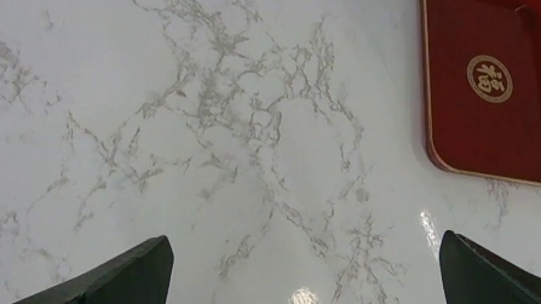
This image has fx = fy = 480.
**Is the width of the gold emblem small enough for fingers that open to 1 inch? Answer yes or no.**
no

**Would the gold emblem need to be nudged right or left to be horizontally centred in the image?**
left

